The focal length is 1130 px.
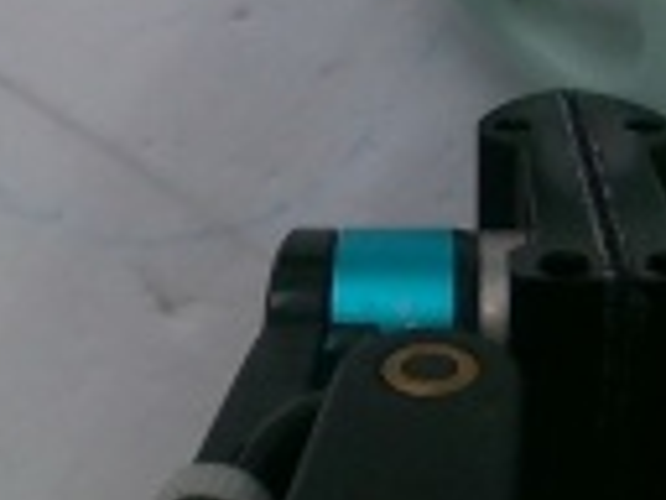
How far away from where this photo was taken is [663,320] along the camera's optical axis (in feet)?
0.233

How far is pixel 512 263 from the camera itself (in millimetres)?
74

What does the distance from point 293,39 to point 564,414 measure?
60mm

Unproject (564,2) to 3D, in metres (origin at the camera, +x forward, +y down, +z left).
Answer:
(0.104, -0.023, -0.022)

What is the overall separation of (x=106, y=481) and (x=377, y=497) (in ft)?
0.252

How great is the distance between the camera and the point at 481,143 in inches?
3.64

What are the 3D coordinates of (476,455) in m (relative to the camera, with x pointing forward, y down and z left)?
(0.062, 0.011, -0.008)

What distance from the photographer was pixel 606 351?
0.239ft

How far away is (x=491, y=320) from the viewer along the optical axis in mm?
76

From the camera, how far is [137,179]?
0.125 metres

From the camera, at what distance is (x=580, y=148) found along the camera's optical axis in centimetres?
8.8

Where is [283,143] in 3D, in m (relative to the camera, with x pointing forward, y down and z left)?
(0.122, -0.012, 0.005)

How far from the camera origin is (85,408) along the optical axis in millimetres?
130

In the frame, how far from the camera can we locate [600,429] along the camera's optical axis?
7.4 cm
